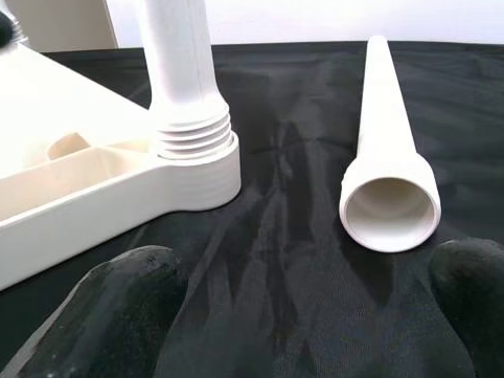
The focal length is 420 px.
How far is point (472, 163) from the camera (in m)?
0.32
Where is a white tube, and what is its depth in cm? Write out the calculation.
Location: (190, 110)
Edges: (147, 67), (211, 54)
Span in pixels = √((211 − 147)² + (67 − 54)²) = 65 px
Real span ≈ 3.5 cm
Depth = focal length × real span / span in pixels = 420 × 3.5 / 65 = 22.6 cm
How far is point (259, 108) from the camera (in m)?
0.42
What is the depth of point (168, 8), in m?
0.20
